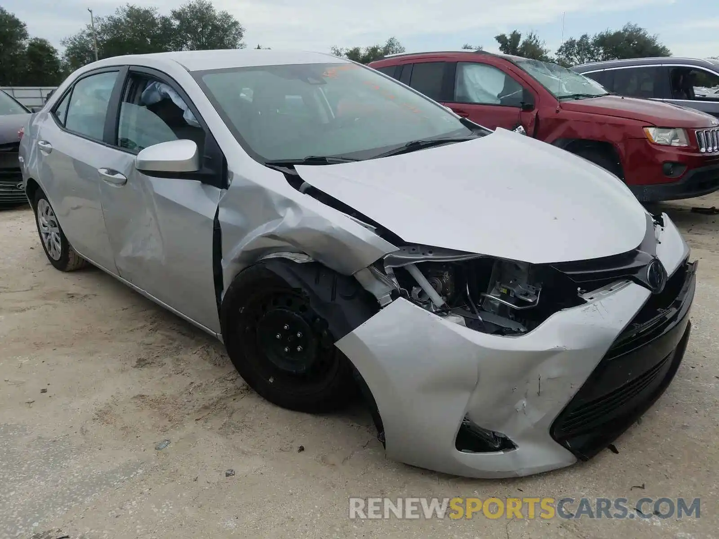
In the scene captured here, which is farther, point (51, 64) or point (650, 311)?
point (51, 64)

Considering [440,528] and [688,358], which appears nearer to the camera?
[440,528]

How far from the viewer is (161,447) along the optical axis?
97.0 inches

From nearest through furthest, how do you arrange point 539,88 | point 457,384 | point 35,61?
point 457,384
point 539,88
point 35,61

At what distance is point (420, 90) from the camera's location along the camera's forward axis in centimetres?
642

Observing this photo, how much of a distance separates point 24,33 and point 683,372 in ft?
207

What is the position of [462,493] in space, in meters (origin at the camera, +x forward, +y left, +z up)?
(2.10, -0.37, -0.82)

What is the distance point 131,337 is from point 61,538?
165 cm

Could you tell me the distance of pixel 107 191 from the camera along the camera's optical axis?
3.27 metres

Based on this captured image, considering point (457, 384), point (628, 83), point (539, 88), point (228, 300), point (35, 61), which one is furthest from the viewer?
point (35, 61)

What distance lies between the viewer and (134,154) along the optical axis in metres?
3.12

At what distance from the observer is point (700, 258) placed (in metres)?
4.65

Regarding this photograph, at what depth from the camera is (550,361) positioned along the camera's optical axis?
6.23ft

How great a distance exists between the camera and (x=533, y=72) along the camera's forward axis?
5.96m

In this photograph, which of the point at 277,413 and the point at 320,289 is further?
the point at 277,413

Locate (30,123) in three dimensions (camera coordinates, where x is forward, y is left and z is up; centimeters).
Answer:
(450, 257, 114)

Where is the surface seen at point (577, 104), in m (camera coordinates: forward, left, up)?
(5.54, -2.09, 1.58)

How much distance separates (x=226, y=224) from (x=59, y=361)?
150cm

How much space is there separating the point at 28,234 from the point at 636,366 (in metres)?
5.96

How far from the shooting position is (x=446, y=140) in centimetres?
297

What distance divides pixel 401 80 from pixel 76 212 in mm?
4063

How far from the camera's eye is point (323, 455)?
235 cm

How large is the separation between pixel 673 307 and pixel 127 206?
267cm
